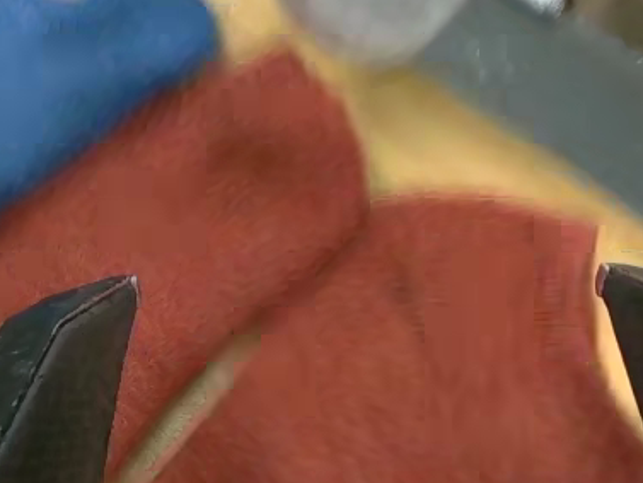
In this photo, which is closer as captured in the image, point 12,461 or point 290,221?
point 12,461

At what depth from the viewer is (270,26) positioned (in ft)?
0.63

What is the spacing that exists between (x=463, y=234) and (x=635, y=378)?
0.205 ft

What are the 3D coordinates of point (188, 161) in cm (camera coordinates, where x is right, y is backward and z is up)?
(-3.3, -16.5, 2.0)

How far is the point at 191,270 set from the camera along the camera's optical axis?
0.497 ft

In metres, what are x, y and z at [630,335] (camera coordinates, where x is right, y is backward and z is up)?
(0.045, -0.097, -0.014)

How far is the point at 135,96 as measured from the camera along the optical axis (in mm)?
175

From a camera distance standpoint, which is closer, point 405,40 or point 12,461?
point 12,461

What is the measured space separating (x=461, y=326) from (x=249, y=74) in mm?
86

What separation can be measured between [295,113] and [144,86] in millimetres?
43

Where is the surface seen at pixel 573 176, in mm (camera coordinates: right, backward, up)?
(62, -163, 16)

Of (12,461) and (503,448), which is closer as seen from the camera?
(12,461)

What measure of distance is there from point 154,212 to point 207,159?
19mm

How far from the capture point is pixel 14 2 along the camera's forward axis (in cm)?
20.1

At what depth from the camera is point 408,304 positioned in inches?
5.79

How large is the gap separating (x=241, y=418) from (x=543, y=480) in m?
0.06

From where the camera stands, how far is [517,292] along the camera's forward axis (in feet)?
0.48

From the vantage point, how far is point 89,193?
0.16 m

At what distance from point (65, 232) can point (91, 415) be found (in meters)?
0.09

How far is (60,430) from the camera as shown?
0.07 metres

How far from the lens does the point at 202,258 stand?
0.500ft
